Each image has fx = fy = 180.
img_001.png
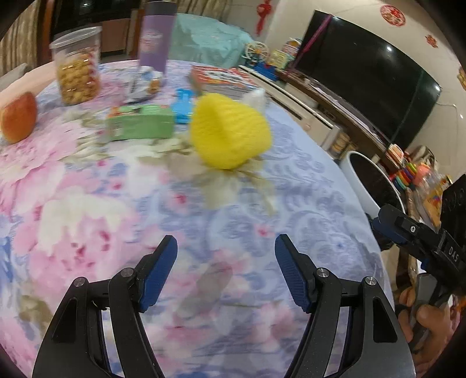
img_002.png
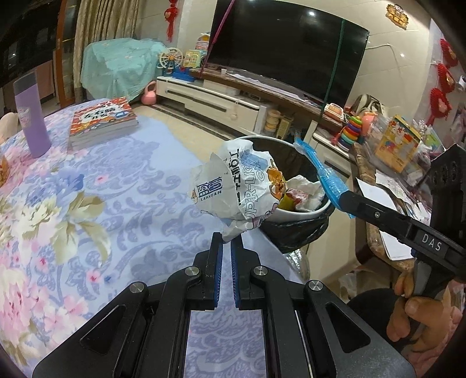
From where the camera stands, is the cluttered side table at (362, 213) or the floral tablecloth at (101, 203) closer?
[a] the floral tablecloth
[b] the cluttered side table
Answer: b
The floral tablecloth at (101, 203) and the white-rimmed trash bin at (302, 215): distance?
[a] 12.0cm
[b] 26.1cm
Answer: b
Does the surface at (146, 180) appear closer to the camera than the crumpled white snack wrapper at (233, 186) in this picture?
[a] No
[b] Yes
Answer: a
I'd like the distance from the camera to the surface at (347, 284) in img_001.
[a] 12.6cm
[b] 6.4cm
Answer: b
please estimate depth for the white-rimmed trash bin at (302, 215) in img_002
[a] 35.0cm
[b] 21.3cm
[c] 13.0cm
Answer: b
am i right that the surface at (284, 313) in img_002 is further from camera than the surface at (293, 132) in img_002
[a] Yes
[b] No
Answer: b
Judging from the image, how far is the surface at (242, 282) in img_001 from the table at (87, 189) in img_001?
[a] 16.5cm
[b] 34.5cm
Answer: a
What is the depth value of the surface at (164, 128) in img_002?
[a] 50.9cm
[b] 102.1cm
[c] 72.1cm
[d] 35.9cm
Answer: d
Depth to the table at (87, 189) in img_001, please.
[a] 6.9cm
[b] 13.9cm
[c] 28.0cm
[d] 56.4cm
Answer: b
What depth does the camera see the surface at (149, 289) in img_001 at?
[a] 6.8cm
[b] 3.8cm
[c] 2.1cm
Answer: a
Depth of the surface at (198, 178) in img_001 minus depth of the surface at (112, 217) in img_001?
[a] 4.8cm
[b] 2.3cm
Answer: a
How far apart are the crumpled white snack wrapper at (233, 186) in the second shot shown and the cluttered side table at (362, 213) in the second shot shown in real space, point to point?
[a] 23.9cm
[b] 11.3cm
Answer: b
